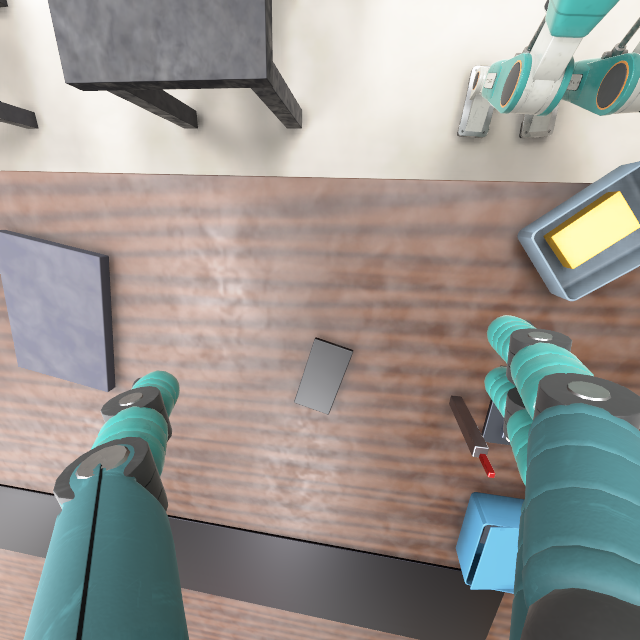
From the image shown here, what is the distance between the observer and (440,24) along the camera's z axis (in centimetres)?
94.3

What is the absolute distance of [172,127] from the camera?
116.6 centimetres

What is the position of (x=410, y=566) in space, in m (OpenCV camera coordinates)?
(0.216, 0.588, 0.694)

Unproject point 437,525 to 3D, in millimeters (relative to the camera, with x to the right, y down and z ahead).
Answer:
(262, 459, 649)

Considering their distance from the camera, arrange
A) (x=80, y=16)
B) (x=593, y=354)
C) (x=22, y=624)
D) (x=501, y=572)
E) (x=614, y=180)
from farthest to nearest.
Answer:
(x=22, y=624), (x=80, y=16), (x=501, y=572), (x=593, y=354), (x=614, y=180)

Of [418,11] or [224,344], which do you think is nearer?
[224,344]

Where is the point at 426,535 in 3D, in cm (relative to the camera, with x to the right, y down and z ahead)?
(24.3, 49.2, 66.4)

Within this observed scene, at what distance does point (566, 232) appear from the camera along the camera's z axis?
403 mm

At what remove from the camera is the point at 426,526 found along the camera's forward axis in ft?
2.149

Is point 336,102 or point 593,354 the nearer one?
point 593,354

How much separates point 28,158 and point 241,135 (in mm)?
1006

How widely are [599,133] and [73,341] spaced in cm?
163.6

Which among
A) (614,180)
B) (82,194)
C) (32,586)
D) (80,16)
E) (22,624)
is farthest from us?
(22,624)

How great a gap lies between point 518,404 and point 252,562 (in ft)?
3.127

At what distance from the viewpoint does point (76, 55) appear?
27.48 inches

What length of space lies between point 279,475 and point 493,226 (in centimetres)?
65.5

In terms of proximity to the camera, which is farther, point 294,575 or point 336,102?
point 336,102

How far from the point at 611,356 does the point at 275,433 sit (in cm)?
62.2

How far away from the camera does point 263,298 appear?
531 millimetres

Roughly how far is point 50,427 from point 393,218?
94.5 cm

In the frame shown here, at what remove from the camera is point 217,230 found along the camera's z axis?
0.502 m

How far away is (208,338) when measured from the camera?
22.72 inches

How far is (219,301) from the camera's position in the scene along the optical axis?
547mm
